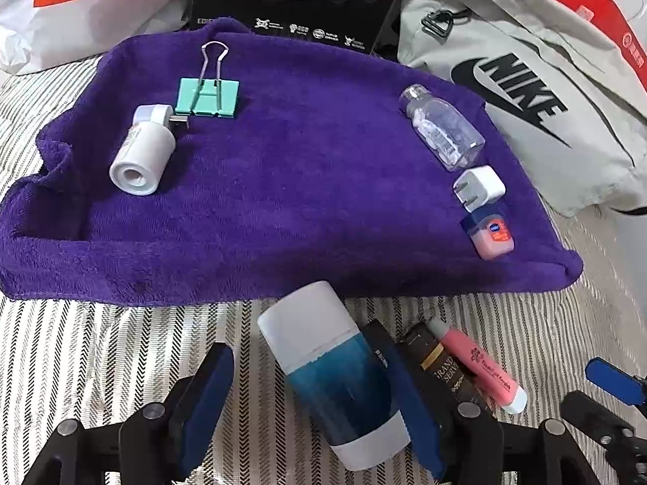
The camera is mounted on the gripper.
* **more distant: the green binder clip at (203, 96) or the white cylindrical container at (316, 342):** green binder clip
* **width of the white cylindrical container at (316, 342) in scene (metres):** 0.033
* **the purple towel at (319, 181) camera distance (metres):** 0.184
